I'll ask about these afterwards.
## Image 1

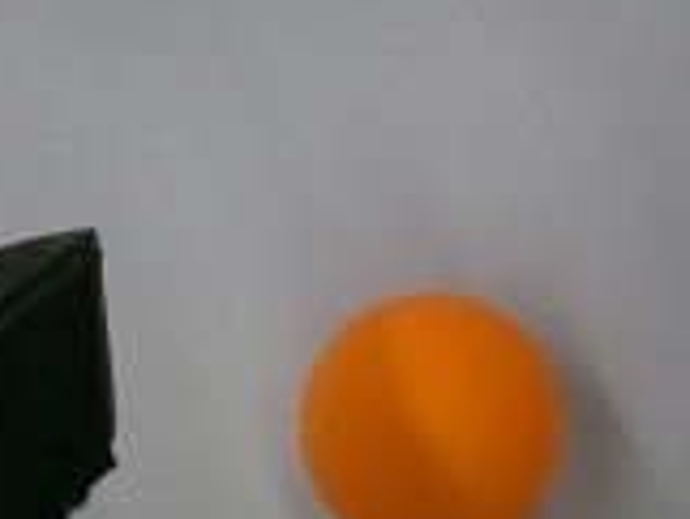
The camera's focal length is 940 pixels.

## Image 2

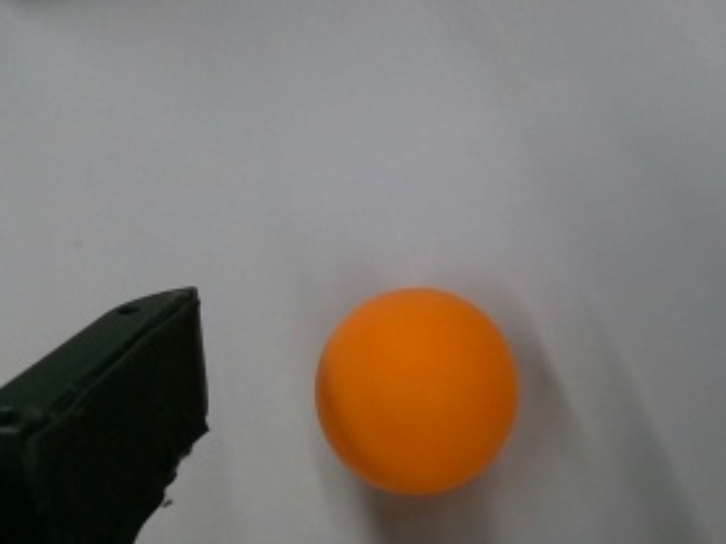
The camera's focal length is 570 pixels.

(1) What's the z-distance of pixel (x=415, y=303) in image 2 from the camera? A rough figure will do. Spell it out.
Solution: Eleven centimetres.
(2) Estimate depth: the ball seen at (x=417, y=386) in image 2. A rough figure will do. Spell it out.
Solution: Ten centimetres.
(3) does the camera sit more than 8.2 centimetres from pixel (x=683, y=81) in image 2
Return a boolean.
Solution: True
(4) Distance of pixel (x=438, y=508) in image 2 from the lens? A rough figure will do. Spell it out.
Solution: Twelve centimetres.
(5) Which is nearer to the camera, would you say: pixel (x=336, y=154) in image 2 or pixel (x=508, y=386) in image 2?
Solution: Pixel (x=508, y=386) in image 2.
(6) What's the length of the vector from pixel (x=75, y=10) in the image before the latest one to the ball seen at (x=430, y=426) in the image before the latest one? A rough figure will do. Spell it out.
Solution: Thirteen centimetres.
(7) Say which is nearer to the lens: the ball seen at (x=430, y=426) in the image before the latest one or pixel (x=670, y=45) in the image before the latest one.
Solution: The ball seen at (x=430, y=426) in the image before the latest one.
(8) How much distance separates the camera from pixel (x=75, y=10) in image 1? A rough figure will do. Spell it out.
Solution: Twenty-one centimetres.
